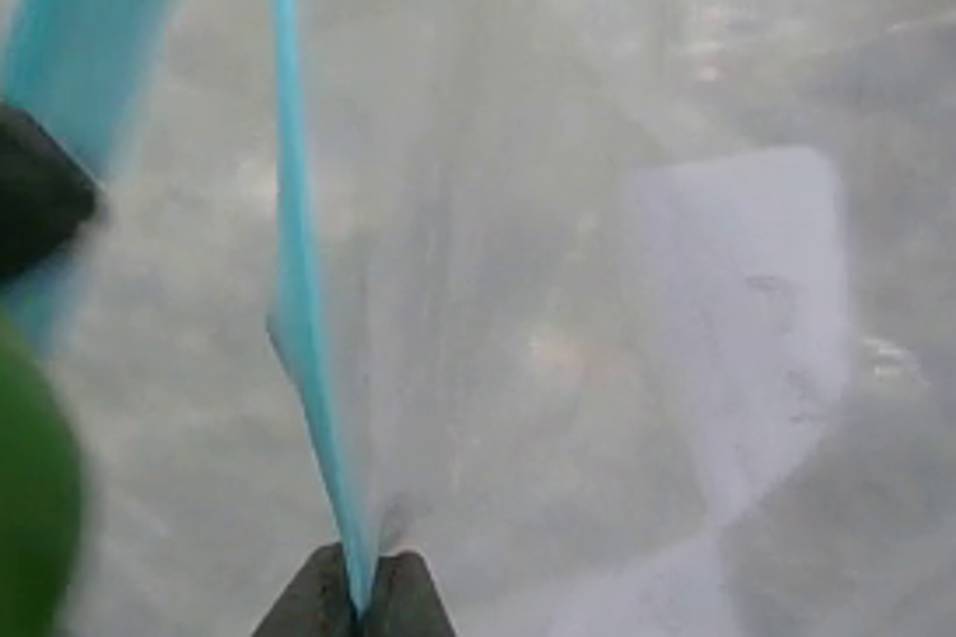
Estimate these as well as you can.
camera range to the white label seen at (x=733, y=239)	34 cm
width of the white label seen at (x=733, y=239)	5 cm
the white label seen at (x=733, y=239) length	8 cm
